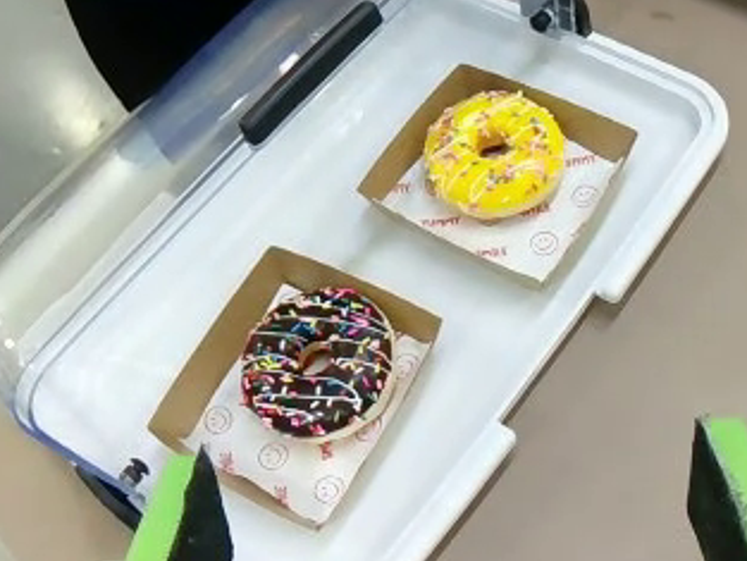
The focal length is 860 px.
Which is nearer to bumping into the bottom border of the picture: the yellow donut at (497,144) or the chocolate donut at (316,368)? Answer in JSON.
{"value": "the chocolate donut"}
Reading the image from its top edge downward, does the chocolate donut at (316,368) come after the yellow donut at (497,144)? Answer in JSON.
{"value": "yes"}
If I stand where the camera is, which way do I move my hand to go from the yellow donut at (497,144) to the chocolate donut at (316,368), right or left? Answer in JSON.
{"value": "left"}
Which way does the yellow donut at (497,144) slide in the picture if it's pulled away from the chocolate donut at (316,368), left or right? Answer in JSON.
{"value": "right"}
